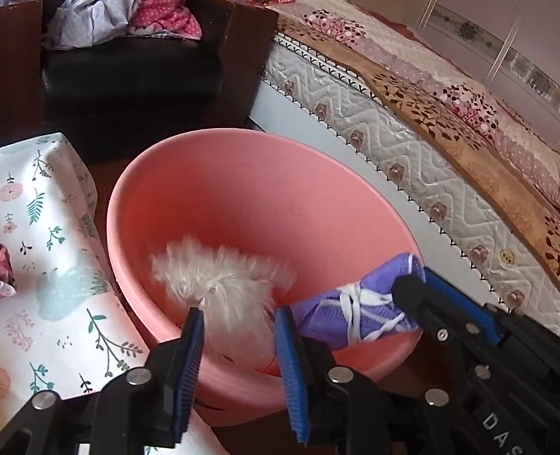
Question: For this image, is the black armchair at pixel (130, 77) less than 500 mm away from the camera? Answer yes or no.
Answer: No.

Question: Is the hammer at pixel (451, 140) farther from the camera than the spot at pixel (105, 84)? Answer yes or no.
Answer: Can't see any hammer.

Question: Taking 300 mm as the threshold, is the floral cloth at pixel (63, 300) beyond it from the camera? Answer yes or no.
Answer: No.

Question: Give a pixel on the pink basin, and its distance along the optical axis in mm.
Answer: (245, 196), 300 mm

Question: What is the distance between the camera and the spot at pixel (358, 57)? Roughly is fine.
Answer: 922 mm.

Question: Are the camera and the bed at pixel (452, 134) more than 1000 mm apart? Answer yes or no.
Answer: No.

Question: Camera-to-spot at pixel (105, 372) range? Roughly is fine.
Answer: 133 mm.

